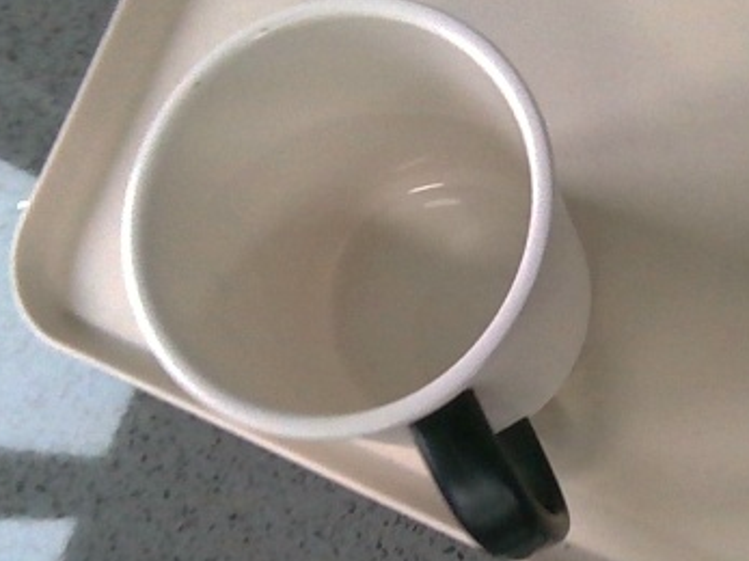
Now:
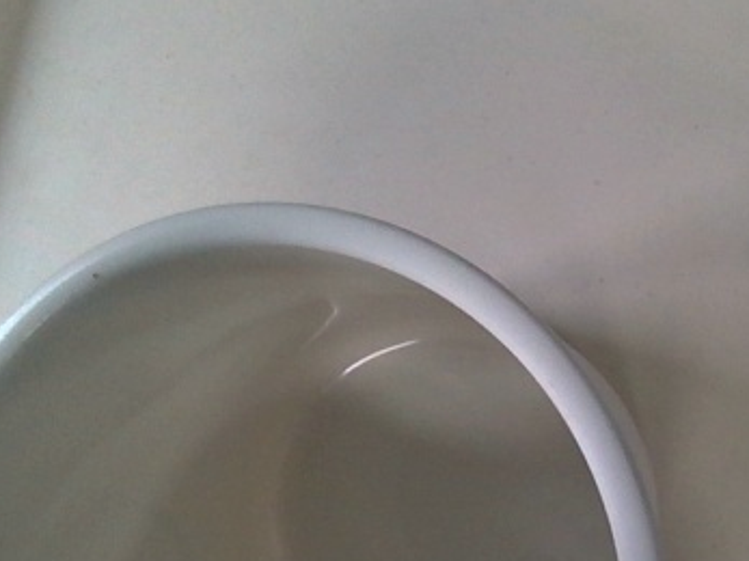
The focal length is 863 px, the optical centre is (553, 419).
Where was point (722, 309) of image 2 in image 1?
[647, 176]
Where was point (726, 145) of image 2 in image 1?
[658, 70]
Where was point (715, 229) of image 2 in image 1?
[647, 124]
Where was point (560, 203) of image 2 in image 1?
[543, 104]
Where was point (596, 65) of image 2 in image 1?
[575, 17]
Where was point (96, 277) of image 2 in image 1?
[258, 24]
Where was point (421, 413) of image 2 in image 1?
[434, 239]
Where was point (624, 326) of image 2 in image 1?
[580, 185]
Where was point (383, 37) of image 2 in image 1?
out of view
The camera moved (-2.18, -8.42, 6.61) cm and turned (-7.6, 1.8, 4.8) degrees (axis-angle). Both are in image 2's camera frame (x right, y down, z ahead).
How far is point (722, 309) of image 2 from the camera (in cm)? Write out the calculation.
In image 1: (647, 176)
Lens distortion: small
With the camera's turn undone = (647, 176) rotated by (7.6, -1.8, -4.8) degrees = (597, 41)
Parallax in y = 41 - 309 = -268 px
Pixels from centre = 41 - 419 = -378 px
Depth = (focal length * move down - pixels from centre * move ahead) / parallax = (863 * (-8.42) - (-378) * 6.61) / (-268) = (-7266.46 - (-2498.58)) / (-268) = -4767.88 / (-268) = 17.8 cm
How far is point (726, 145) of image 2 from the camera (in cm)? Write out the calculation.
In image 1: (658, 70)
Lens distortion: small
With the camera's turn undone = (658, 70) rotated by (7.6, -1.8, -4.8) degrees = (600, -77)
Parallax in y = -77 - 145 = -222 px
Pixels from centre = -77 - 419 = -496 px
Depth = (focal length * move down - pixels from centre * move ahead) / parallax = (863 * (-8.42) - (-496) * 6.61) / (-222) = (-7266.46 - (-3278.56)) / (-222) = -3987.9 / (-222) = 18.0 cm
